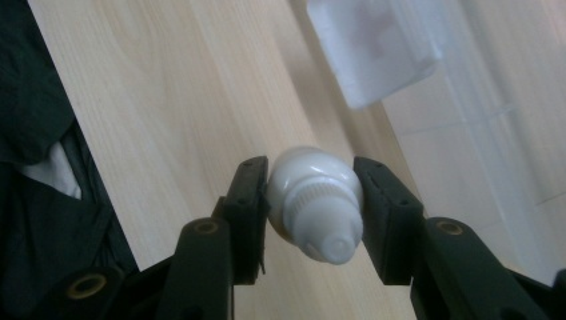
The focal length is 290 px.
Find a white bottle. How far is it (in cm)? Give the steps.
Location: (315, 194)
Opposite edges: (271, 205), (361, 205)
Span in the image = 361 - 271 = 90 px
Real span ~ 2.6 cm
Distance = focal length * real span / span in the image = 290 * 2.6 / 90 = 8.4 cm
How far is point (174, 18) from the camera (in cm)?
21.5
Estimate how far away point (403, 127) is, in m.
0.221
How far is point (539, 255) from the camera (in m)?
0.227
